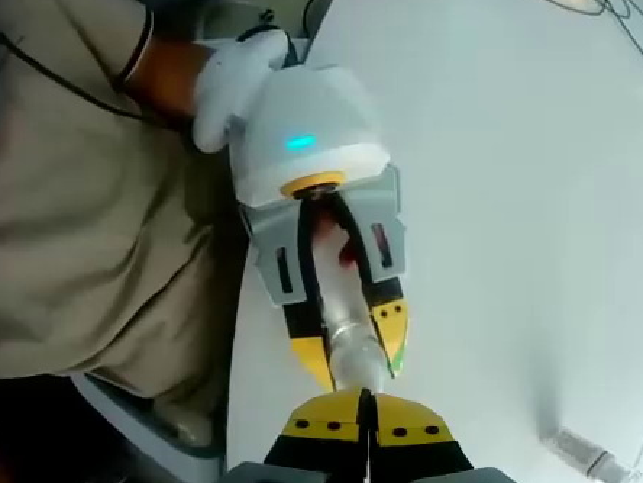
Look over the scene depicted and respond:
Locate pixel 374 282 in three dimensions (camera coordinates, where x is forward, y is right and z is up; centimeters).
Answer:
(17.6, 3.0, -2.4)

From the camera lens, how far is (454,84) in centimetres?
24.7

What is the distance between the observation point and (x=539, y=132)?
0.782 feet

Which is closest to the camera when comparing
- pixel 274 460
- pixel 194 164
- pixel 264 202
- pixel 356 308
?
pixel 274 460

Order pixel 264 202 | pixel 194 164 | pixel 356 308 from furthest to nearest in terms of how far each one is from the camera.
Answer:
pixel 194 164 > pixel 356 308 > pixel 264 202

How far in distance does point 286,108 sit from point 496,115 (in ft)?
0.77

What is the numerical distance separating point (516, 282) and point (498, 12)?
1.099 ft

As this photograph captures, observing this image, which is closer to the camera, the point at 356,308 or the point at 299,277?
the point at 299,277

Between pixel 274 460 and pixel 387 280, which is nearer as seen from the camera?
pixel 274 460

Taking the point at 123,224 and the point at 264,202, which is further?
the point at 123,224

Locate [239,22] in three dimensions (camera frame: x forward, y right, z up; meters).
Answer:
(1.129, -0.428, 0.999)

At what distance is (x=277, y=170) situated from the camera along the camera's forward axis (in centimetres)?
10.9

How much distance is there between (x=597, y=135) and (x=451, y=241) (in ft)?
0.82

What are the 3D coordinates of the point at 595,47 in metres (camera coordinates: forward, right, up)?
(0.251, 0.396, 0.307)

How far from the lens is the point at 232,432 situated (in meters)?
0.24

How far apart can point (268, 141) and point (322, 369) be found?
0.14 meters

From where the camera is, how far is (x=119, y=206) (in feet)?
0.74

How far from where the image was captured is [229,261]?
0.934 feet

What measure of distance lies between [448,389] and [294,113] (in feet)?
0.77

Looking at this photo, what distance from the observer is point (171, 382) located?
0.897ft

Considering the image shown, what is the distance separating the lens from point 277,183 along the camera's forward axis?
11.7cm

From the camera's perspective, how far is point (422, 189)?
237mm

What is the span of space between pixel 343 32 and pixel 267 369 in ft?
1.05
